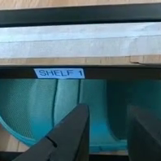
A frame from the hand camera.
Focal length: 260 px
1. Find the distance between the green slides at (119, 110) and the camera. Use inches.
9.9 inches or so.
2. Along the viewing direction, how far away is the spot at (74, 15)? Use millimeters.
123 millimeters.
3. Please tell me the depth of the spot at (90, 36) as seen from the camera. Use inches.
5.9 inches or so.
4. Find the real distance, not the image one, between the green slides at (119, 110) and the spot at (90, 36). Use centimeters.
Around 12.0 centimeters, point to point.
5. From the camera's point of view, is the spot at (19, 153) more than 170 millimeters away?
Yes
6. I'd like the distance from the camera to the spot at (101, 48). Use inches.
Its depth is about 5.6 inches.
